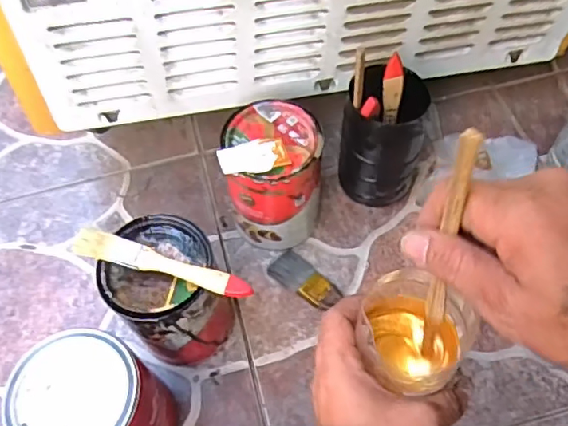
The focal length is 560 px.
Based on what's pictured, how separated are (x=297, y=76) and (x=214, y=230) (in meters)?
0.201

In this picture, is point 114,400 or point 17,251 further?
point 17,251

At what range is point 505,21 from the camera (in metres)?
0.610

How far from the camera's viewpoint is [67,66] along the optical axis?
52.6 cm

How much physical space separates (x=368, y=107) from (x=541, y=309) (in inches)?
13.64

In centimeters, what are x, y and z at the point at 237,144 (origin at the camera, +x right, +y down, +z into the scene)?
(-4.6, -6.8, 55.5)

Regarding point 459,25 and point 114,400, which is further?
point 459,25

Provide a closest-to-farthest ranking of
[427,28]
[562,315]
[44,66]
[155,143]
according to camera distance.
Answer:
[562,315] → [44,66] → [427,28] → [155,143]

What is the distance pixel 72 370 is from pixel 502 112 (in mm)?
587

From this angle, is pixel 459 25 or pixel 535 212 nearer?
pixel 535 212

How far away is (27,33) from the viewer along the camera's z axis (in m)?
0.482

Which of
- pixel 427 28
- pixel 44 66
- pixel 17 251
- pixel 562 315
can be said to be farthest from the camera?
pixel 17 251

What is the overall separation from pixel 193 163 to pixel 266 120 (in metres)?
0.167

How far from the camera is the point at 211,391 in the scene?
1.808 feet

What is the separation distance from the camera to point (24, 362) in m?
0.451

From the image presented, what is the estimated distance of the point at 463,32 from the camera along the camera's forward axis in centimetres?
61.3

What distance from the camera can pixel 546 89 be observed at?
2.486ft

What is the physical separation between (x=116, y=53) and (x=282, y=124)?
0.173 meters

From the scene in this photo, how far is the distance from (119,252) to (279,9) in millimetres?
267

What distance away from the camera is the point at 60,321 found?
1.979 ft

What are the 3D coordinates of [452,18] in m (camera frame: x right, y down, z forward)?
(0.177, -0.204, 0.587)

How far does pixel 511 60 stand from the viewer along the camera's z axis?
0.667 metres

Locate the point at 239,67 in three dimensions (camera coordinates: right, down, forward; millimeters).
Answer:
(-46, -150, 574)
